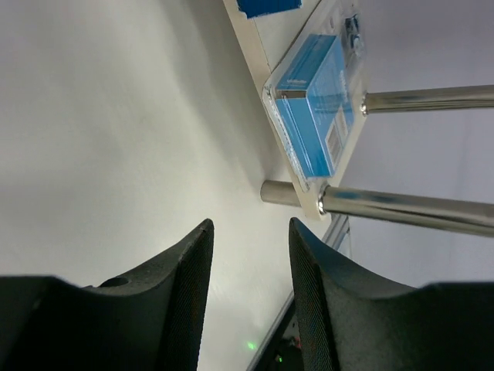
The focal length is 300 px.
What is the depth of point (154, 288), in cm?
6.7
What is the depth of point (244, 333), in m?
0.323
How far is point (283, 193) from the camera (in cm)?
30.6
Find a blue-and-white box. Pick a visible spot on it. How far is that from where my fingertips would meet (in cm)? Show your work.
Where the fingertips would meet: pixel (248, 224), depth: about 14.9 cm
Blue-and-white box: pixel (312, 100), depth: about 19.5 cm
Forward = object depth - fingertip depth = 19.5 - 14.9 = 4.6 cm
Right of the fingertips: about 4.1 cm
Down from the fingertips: about -7.4 cm
Total distance = sqrt(forward^2 + right^2 + down^2) = sqrt(4.6^2 + 4.1^2 + (-7.4)^2) = 9.6 cm
